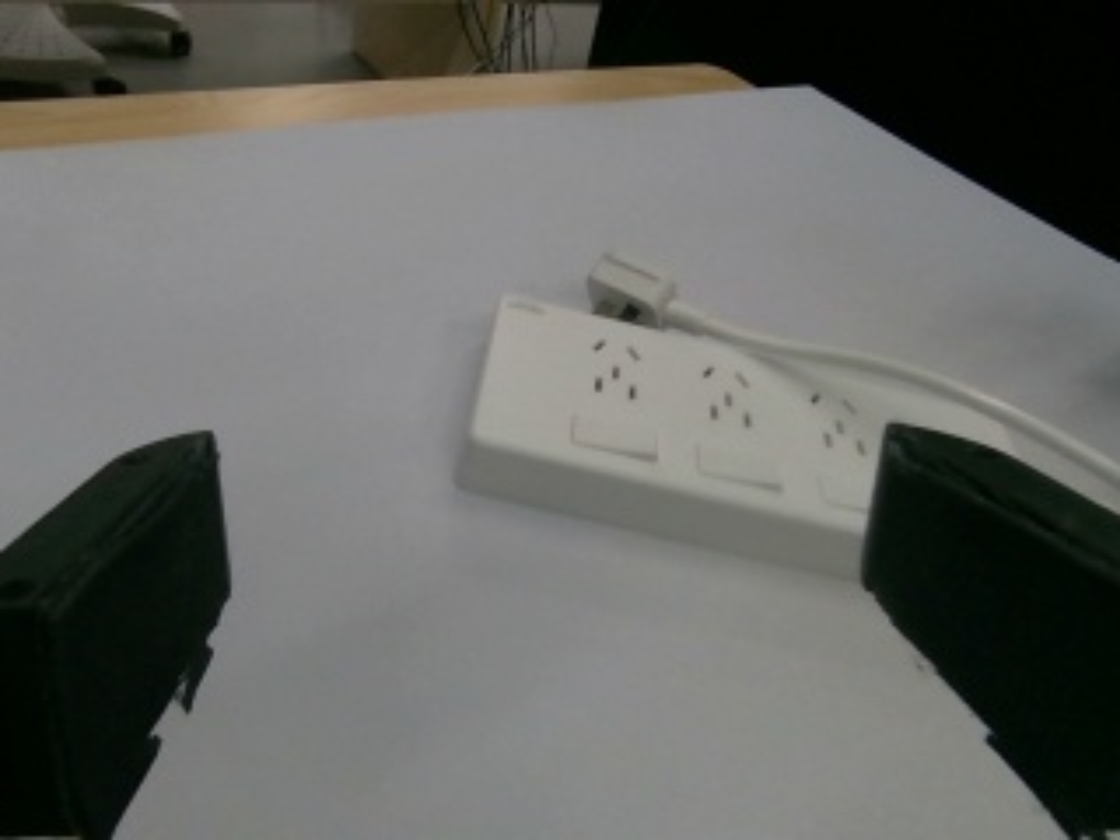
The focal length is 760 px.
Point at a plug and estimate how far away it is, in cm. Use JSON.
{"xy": [631, 288], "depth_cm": 31.6}
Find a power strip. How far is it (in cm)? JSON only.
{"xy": [673, 439], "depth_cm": 26.5}
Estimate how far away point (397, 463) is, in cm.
26.5
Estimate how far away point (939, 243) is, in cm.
48.0
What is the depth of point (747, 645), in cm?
23.8
